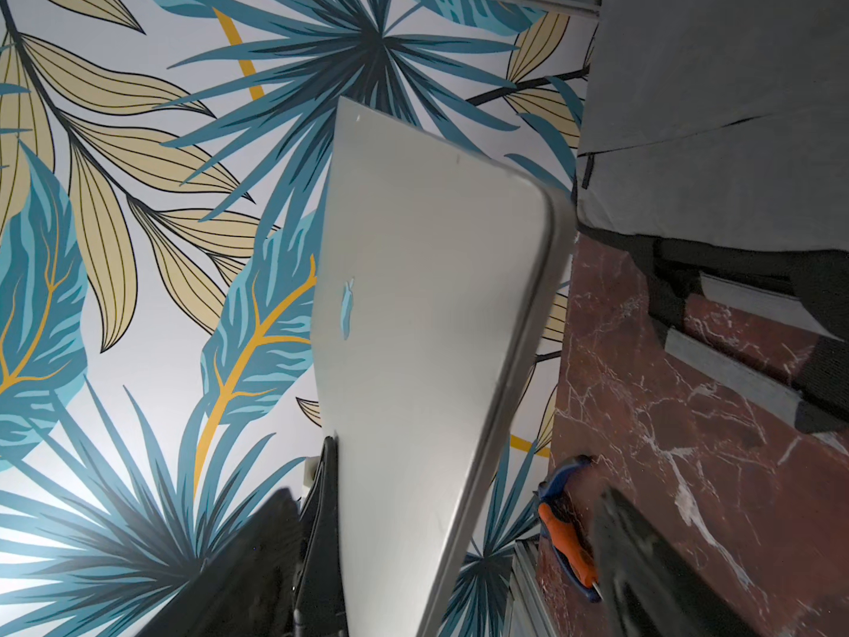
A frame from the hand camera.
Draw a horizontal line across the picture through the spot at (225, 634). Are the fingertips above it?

Yes.

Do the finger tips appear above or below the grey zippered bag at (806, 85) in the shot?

In the shot, the finger tips are below the grey zippered bag at (806, 85).

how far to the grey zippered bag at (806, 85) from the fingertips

0.241 meters away.

